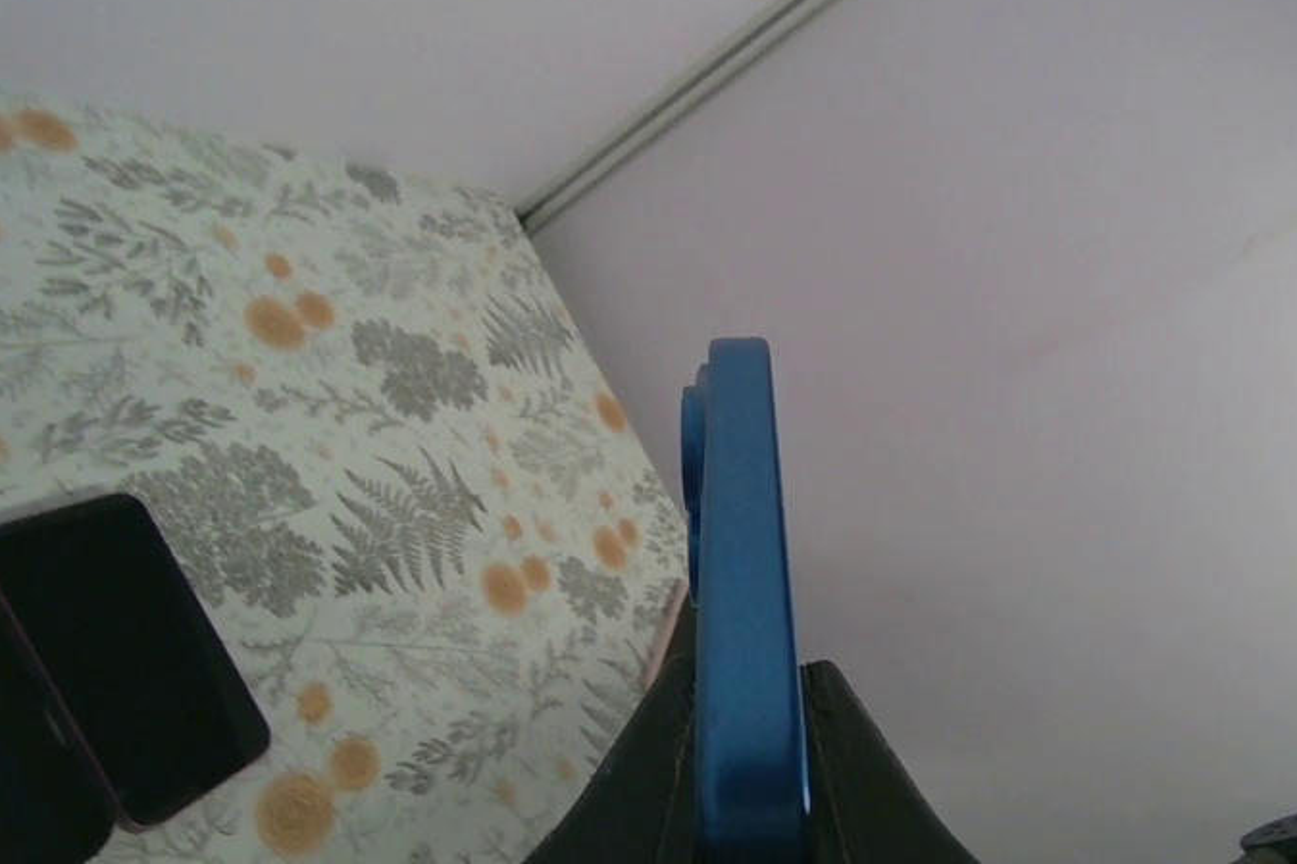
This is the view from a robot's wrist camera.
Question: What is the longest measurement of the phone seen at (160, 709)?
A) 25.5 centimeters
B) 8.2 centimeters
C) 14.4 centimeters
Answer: C

